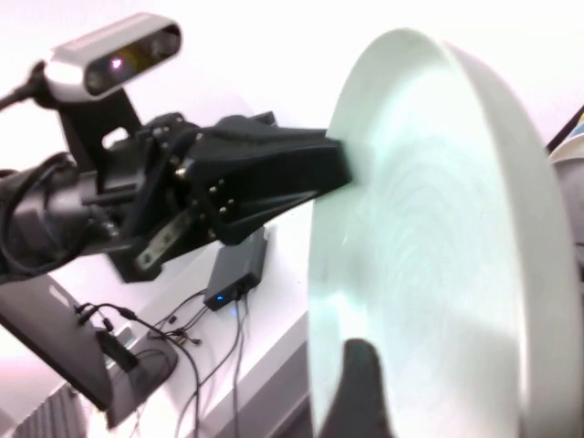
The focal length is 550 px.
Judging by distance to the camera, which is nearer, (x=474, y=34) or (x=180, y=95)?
(x=474, y=34)

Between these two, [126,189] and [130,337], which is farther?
[130,337]

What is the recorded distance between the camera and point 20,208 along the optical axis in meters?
0.305

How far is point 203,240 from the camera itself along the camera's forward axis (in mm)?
257

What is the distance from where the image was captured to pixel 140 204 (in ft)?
0.801

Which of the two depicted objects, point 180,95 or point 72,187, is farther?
point 180,95

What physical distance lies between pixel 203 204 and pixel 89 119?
8.4cm

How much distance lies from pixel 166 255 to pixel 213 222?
2.7cm

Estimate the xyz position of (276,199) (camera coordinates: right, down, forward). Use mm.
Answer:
(-6, -14, 249)

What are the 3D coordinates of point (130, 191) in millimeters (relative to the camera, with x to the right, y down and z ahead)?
(-73, -18, 253)

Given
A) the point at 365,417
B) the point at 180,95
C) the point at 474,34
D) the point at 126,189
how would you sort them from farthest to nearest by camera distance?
the point at 180,95 > the point at 474,34 > the point at 126,189 > the point at 365,417

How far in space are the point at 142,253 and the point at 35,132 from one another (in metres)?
0.778

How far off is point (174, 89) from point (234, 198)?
81.3 centimetres

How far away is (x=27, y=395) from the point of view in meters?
1.058

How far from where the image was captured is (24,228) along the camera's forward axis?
0.305 metres

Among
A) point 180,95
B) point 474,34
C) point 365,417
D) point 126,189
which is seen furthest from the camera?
point 180,95

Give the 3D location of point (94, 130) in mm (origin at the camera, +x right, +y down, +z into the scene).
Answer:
(-99, -51, 281)

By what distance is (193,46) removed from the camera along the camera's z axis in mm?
980

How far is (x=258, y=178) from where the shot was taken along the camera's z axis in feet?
0.805

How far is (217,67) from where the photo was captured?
100.7 centimetres

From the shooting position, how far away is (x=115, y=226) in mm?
258

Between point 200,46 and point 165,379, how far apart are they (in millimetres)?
567
